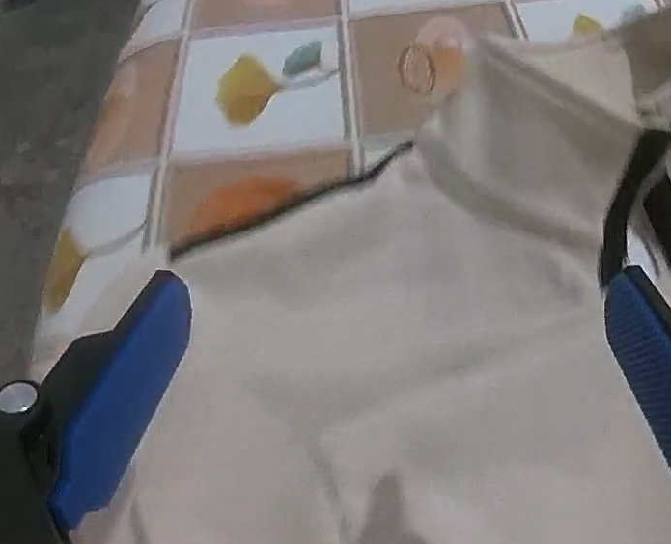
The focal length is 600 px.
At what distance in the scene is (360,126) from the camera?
0.289 metres

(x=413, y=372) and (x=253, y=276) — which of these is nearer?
(x=413, y=372)

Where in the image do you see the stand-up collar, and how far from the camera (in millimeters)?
(588, 125), 201 millimeters

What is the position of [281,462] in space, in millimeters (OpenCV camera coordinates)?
(-19, 66, 195)

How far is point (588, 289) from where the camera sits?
0.705 ft

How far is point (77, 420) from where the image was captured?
0.254 feet

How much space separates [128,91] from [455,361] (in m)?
0.241

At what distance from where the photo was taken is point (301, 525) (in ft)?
0.593

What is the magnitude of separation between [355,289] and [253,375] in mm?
53

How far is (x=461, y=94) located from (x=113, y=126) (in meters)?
0.198

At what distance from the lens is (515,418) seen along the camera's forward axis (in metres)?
0.196

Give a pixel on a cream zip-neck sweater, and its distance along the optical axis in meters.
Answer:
(491, 376), 0.202 meters

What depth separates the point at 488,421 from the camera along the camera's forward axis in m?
0.196

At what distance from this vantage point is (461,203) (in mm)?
232

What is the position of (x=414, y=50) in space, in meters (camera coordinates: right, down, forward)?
(0.043, -0.122, 0.309)

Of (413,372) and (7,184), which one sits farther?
(7,184)

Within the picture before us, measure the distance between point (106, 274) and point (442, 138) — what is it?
16.5cm

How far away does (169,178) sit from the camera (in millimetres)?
287

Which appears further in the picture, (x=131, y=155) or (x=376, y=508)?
(x=131, y=155)
